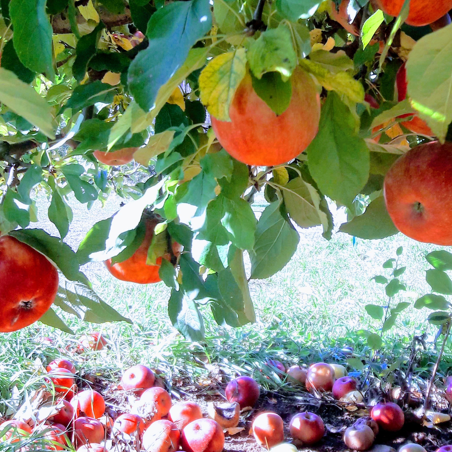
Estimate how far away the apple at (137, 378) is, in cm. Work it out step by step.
Endpoints: (123, 389), (150, 369)
True span ≈ 8.5 cm
Apparent span = sqrt((150 - 123)^2 + (389 - 369)^2) = 34 px
Focal length ≈ 730 px
Distance from the camera = focal length * true span / apparent span = 730 * 8.5 / 34 = 182.5 cm
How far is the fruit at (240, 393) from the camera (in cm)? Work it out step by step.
Endpoints: (225, 392), (259, 392)
True span ≈ 8.1 cm
Apparent span = 259 - 225 = 34 px
Distance from the camera = focal length * true span / apparent span = 730 * 8.1 / 34 = 173.9 cm
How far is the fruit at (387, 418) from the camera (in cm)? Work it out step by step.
Endpoints: (370, 416), (404, 416)
True span ≈ 7.8 cm
Apparent span = 404 - 370 = 34 px
Distance from the camera = focal length * true span / apparent span = 730 * 7.8 / 34 = 167.5 cm
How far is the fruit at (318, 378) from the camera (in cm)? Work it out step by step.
Endpoints: (306, 376), (335, 376)
True span ≈ 7.5 cm
Apparent span = 335 - 306 = 29 px
Distance from the camera = focal length * true span / apparent span = 730 * 7.5 / 29 = 188.8 cm
